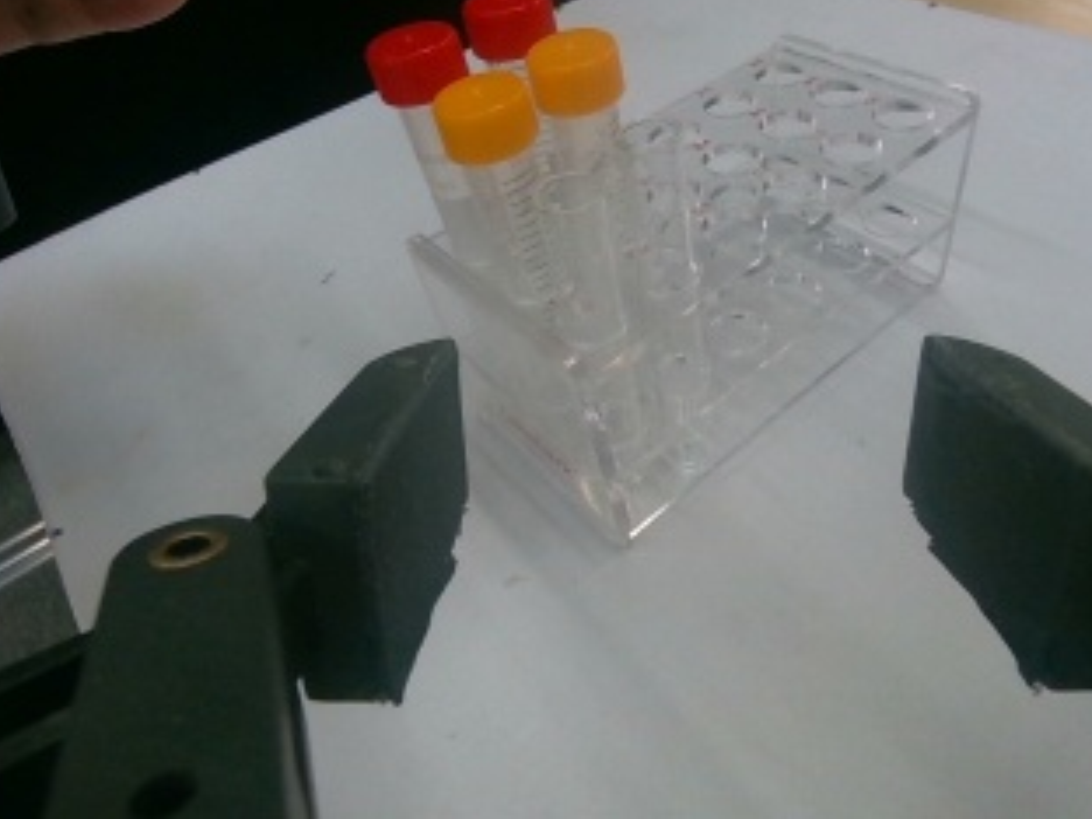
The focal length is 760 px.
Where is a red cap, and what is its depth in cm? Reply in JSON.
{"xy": [414, 54], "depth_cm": 16.2}
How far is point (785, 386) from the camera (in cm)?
24.9
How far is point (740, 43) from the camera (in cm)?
43.0
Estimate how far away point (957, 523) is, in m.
0.084
